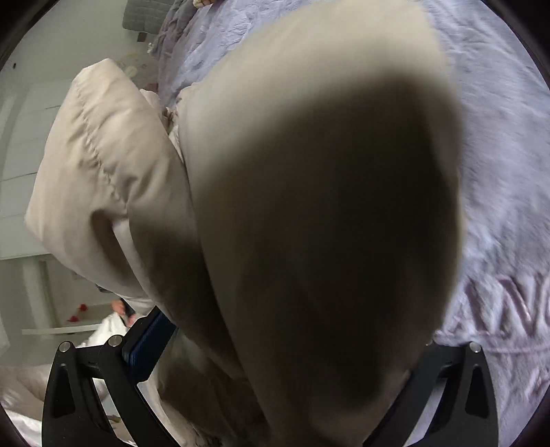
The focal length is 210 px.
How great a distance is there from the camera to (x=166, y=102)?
82.9 cm

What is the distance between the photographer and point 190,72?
1.298 feet

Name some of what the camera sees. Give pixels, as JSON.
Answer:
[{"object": "pale lilac embossed bedspread", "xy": [498, 155]}]

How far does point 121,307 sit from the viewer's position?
10.98 inches

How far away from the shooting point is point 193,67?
1.228 feet
